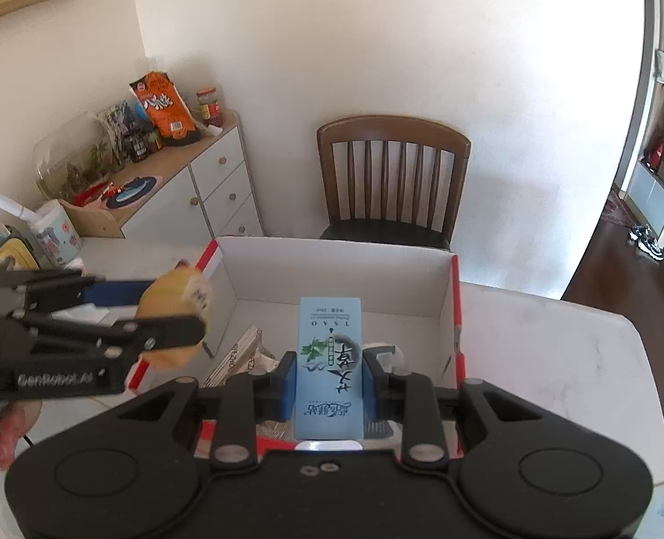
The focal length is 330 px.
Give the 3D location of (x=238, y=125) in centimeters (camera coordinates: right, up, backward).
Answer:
(-31.4, 48.7, -100.8)

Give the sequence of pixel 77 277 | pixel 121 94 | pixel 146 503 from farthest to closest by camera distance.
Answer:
1. pixel 121 94
2. pixel 77 277
3. pixel 146 503

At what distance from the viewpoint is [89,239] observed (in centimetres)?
61.9

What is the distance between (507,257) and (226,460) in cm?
127.8

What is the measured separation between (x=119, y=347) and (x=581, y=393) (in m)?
0.450

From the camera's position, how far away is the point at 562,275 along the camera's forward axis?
110.3 cm

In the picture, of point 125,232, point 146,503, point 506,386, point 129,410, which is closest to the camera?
point 146,503

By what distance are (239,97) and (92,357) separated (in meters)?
1.077

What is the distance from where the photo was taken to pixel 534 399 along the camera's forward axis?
30.4cm

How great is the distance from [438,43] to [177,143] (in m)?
0.816

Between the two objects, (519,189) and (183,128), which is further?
(519,189)

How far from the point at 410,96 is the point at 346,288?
726 mm

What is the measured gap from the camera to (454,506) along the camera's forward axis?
0.041 m

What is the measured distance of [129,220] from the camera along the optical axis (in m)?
0.627

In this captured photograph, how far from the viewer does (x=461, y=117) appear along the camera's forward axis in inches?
33.28

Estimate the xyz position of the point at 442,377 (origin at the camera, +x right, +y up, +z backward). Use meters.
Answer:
(0.111, -0.109, -0.308)

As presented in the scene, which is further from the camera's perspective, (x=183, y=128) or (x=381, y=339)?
(x=183, y=128)

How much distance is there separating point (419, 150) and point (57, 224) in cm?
98.1

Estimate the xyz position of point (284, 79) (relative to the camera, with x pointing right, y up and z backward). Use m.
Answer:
(-0.147, 0.590, -0.892)

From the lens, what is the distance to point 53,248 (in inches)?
20.72

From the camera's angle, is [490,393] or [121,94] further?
[121,94]

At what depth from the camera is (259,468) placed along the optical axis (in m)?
0.051

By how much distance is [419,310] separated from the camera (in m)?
0.395
